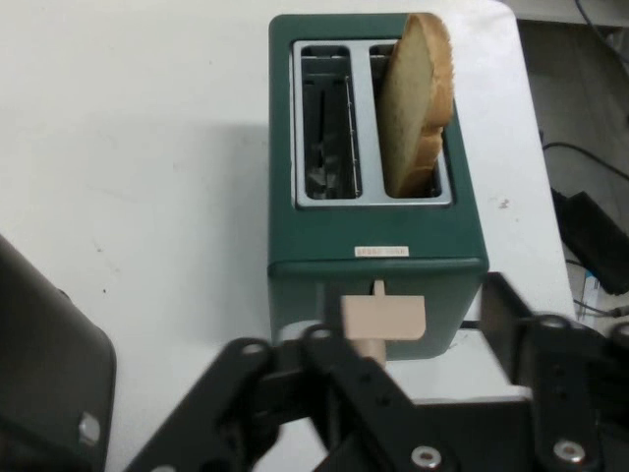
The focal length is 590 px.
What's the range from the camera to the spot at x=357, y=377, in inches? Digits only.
4.7

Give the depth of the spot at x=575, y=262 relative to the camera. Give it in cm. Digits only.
113.4

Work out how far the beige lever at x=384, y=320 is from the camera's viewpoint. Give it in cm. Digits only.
32.1

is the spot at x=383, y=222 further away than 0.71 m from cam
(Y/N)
N

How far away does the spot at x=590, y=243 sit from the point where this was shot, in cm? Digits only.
112.2

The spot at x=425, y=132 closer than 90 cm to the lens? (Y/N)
Y

